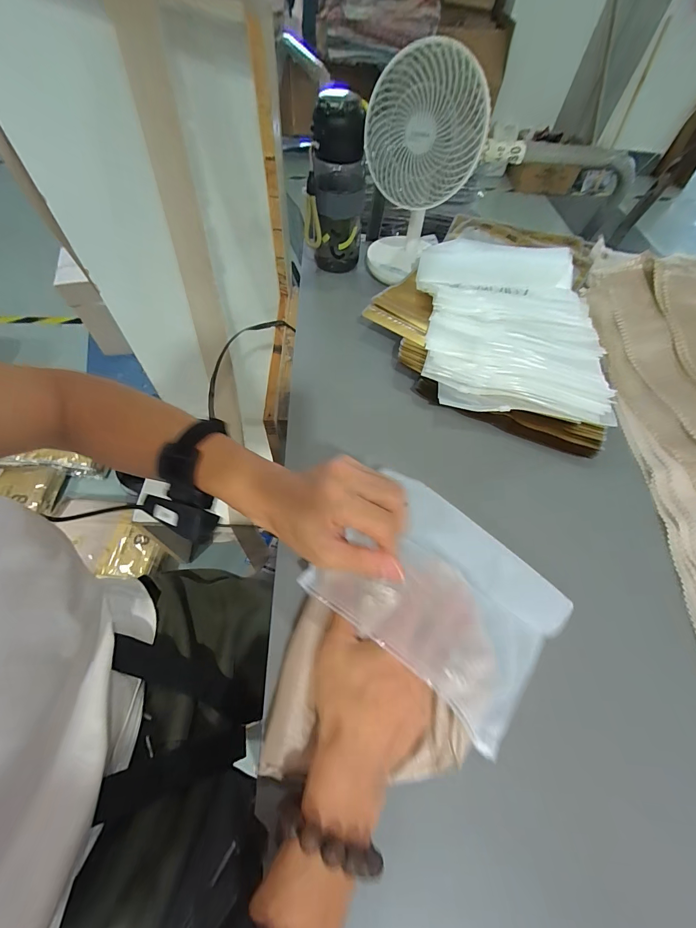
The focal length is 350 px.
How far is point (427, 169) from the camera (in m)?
0.466
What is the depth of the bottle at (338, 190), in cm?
55.1
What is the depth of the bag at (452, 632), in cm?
32.7
